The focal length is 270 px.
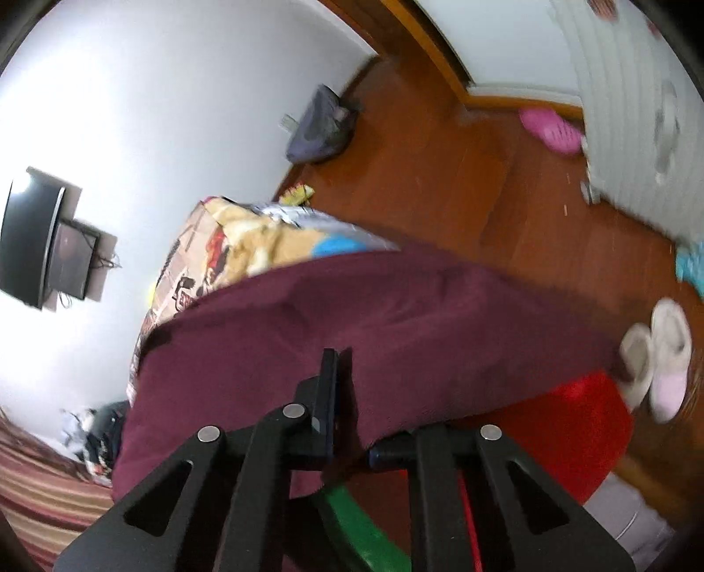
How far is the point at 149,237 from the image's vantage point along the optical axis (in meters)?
1.19

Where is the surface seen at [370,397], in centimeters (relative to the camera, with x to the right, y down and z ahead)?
(0.9, 3.5, 8.5)

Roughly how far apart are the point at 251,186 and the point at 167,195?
49.6 centimetres

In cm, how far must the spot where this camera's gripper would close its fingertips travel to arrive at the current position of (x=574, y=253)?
69.4

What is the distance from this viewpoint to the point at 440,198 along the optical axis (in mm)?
817

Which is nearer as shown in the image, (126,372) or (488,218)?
(488,218)

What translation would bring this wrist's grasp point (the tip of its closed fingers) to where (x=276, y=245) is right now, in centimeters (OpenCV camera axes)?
(-8.8, -9.6, 20.6)

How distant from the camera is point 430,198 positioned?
2.770ft

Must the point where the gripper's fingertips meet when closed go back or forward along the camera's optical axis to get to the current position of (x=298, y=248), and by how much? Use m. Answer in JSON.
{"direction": "forward", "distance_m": 0.165}

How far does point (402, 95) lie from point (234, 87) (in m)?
0.91

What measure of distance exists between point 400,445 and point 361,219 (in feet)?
3.38

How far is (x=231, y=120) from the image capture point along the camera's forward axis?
1175mm

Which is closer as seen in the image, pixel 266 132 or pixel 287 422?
pixel 287 422

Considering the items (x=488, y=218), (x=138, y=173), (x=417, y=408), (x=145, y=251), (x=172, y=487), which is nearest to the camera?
(x=172, y=487)

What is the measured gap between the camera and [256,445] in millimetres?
62

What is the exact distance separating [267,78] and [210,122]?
1.374ft

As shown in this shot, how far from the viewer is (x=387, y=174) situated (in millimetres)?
1011

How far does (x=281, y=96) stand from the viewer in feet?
4.12

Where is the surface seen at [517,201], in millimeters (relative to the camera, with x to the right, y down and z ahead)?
(493, -259, 629)

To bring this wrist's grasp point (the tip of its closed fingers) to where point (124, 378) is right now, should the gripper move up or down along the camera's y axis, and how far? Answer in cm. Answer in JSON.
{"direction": "down", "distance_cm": 55.6}

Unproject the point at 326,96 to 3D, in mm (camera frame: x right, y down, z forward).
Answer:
(-93, -1010, 1132)

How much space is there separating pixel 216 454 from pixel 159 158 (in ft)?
5.06

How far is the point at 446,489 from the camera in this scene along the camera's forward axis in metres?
0.05

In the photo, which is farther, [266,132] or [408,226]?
[266,132]

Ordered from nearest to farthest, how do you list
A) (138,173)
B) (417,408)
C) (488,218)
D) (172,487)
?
1. (172,487)
2. (417,408)
3. (488,218)
4. (138,173)

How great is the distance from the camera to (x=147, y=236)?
3.865ft
